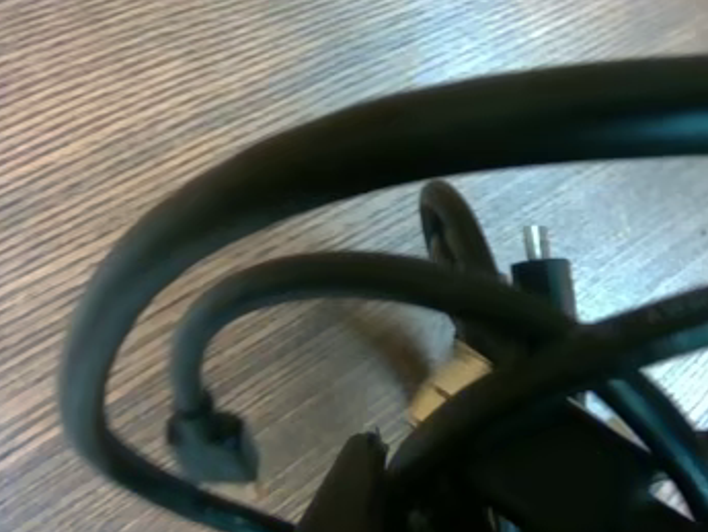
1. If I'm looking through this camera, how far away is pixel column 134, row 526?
Approximately 0.185m
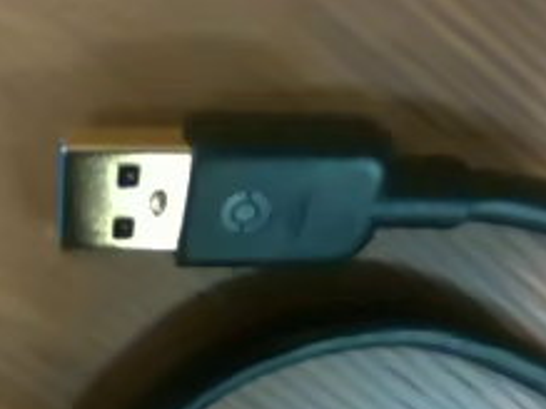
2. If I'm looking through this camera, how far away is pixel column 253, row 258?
Approximately 0.083m
